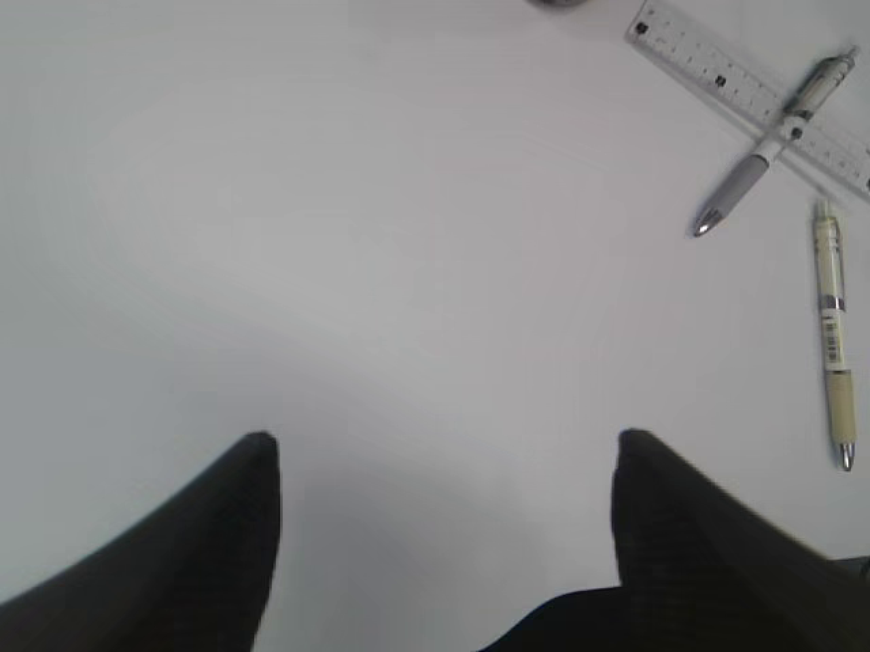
Tell me the gap between the fingertips and the pen at x=829, y=241. In cm, please. Reply in plain English.

Straight-line range from the fingertips to the pen at x=829, y=241: 31.7 cm.

